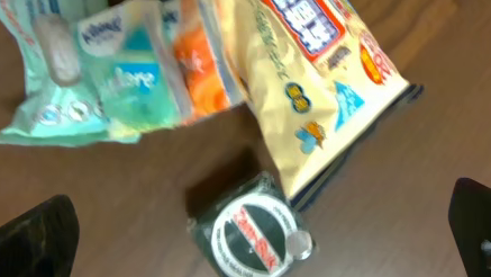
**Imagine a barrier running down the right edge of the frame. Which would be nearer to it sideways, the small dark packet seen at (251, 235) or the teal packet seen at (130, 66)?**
The small dark packet

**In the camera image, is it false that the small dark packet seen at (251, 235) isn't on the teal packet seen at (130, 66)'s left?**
No

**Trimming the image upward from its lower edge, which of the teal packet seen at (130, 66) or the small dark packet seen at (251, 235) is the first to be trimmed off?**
The small dark packet

